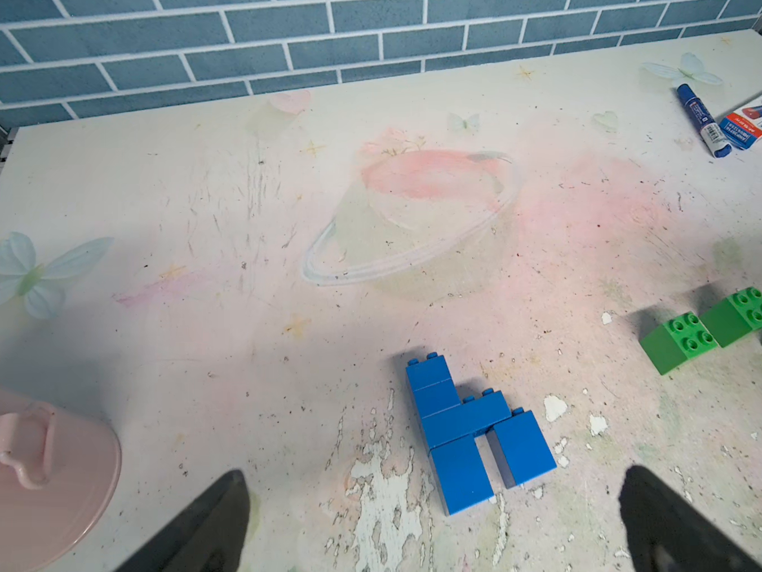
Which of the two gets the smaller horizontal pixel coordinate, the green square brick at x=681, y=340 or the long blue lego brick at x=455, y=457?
the long blue lego brick
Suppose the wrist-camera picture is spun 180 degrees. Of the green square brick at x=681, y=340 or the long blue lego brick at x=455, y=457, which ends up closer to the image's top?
the long blue lego brick
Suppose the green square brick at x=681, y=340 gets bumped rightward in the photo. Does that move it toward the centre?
no
